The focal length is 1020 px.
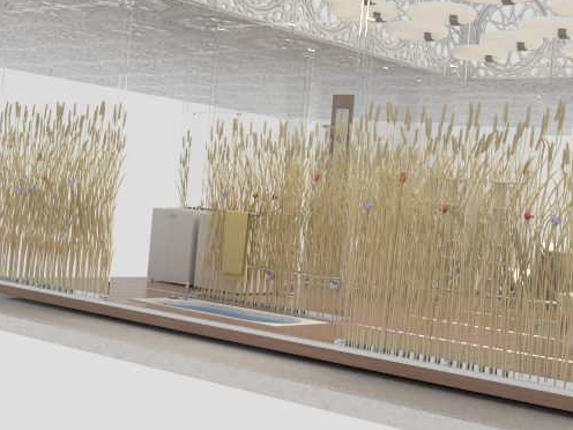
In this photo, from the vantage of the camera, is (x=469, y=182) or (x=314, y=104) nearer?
(x=469, y=182)

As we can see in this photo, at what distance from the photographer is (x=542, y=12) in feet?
20.8

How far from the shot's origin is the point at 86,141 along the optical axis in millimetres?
9030

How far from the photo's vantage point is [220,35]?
32.1 ft

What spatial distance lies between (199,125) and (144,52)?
7.70 feet

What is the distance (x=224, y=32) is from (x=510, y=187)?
416cm

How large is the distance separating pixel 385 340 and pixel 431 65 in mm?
1873

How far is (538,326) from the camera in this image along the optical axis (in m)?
6.28

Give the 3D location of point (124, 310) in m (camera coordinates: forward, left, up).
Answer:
(8.65, 1.37, -0.81)

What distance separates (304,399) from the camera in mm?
6532

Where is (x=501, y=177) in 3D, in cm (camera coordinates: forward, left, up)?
(648, -135, 24)

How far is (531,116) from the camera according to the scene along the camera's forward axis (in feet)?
20.9

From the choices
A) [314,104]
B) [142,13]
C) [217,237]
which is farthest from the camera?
[142,13]

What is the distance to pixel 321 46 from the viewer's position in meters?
9.00

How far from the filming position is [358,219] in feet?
23.5

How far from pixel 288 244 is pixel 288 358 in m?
1.79

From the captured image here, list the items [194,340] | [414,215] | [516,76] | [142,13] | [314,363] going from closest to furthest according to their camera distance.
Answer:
[516,76] → [414,215] → [314,363] → [194,340] → [142,13]

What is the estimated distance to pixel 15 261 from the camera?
9.60m

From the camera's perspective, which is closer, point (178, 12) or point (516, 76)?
point (516, 76)

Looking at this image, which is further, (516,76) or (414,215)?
(414,215)

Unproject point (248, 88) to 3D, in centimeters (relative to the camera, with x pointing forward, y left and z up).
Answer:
(951, 35, 118)

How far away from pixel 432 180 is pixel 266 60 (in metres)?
3.09

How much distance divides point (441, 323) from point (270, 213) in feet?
9.56
